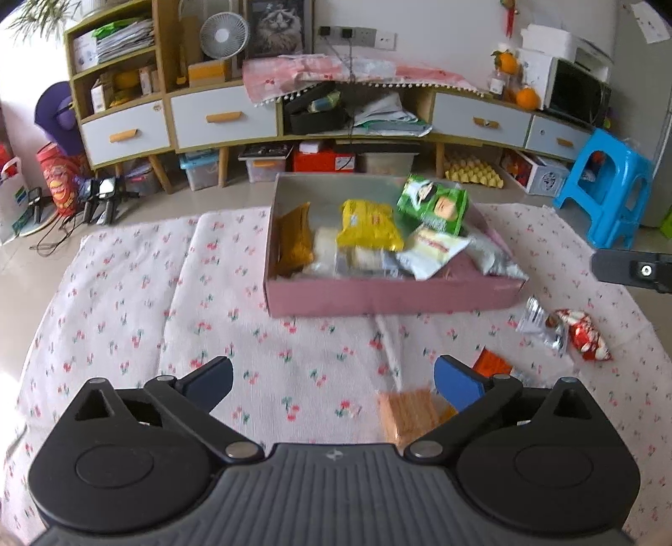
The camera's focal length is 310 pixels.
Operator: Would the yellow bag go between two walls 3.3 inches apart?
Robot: Yep
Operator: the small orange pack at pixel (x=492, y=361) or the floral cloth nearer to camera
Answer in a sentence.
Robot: I'd say the small orange pack.
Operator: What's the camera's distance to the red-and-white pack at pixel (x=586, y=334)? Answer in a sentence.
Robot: It's about 9.7 inches away.
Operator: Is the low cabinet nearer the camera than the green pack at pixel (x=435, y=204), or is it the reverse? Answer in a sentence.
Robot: The green pack is nearer.
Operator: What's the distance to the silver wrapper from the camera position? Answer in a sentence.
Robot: It's roughly 10.5 inches from the lens.
